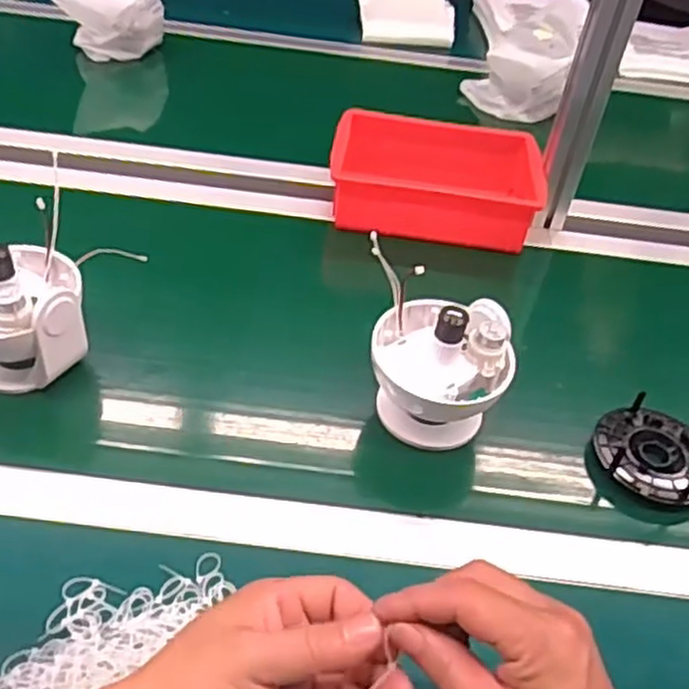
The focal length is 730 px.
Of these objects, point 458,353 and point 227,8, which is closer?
point 458,353

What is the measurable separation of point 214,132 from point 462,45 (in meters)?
0.54

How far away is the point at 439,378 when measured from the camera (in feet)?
1.92

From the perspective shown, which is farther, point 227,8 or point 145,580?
point 227,8

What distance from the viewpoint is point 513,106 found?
3.560 ft

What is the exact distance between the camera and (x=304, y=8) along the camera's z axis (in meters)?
1.31

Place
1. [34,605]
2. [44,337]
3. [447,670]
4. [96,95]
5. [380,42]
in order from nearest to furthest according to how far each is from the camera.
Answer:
[447,670] → [34,605] → [44,337] → [96,95] → [380,42]

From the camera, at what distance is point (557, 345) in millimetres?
2025

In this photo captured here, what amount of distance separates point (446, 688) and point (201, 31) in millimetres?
1134

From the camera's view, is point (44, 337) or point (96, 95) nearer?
point (44, 337)

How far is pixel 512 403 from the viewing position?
209.4 cm

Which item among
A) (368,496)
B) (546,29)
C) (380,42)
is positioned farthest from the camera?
(380,42)

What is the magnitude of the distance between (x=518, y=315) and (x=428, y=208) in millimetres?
229

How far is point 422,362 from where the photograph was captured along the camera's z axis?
592 mm

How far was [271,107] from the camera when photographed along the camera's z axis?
49.19 inches

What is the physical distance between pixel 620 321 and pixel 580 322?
10.8 cm

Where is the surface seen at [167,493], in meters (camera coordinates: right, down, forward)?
(-0.141, 0.119, 0.585)

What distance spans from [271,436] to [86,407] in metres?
0.20

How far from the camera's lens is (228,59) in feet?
3.96

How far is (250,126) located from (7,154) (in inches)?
15.27

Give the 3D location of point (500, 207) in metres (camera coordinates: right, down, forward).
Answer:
(0.172, -0.151, 0.806)

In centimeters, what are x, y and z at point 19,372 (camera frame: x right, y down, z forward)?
(-28.0, 2.4, 63.1)

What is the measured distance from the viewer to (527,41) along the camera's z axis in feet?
3.45
